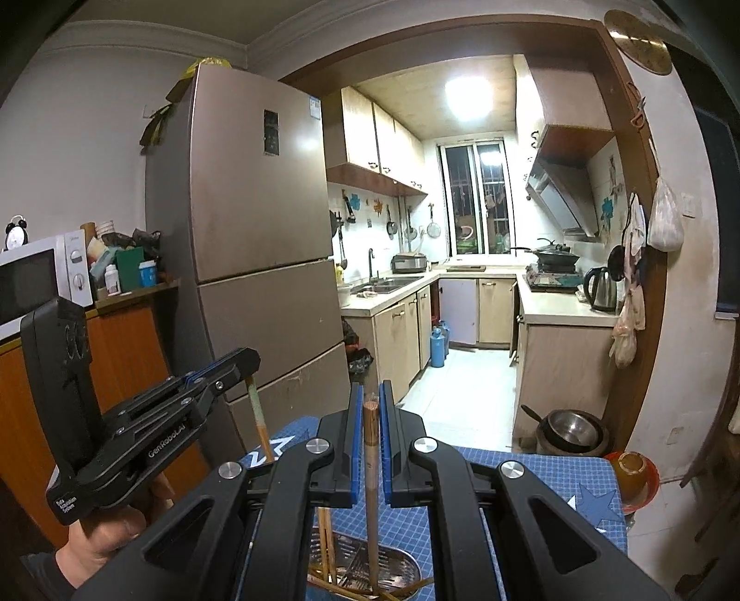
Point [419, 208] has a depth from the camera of three hundred six centimetres.
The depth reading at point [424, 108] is one hundred ninety-nine centimetres.
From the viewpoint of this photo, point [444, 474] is seven centimetres away.
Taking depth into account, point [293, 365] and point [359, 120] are one hundred sixty-seven centimetres apart.
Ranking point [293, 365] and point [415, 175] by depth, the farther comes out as point [415, 175].
